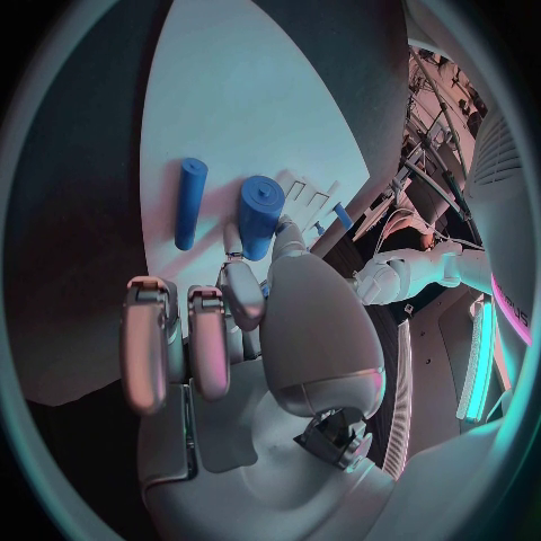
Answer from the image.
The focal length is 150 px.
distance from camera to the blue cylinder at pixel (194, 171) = 6 cm
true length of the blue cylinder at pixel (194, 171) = 5 cm
